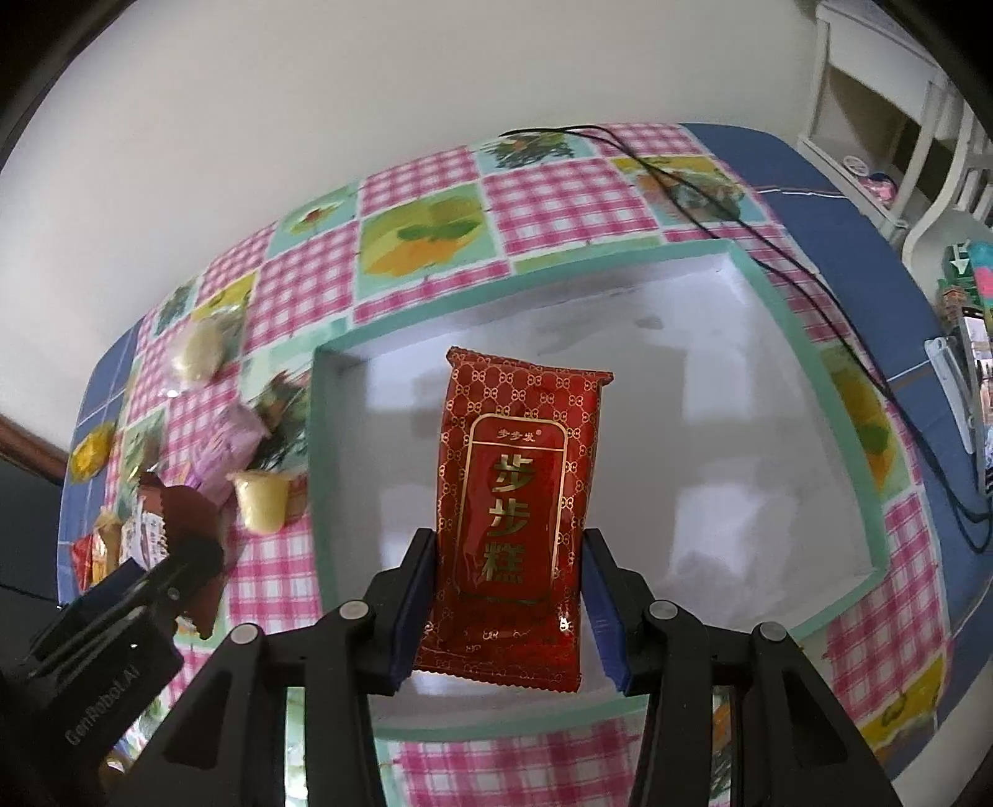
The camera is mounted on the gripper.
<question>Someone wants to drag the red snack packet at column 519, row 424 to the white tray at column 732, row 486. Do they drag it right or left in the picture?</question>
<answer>Right</answer>
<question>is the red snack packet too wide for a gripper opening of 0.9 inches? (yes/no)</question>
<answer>Yes</answer>
